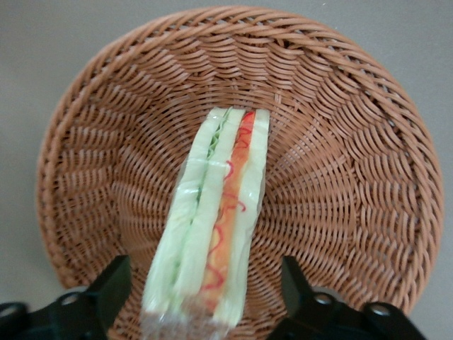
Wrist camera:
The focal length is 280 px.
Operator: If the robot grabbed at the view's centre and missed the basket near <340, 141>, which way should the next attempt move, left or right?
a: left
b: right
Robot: b
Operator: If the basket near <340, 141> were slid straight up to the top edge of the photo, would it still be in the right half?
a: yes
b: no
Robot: a
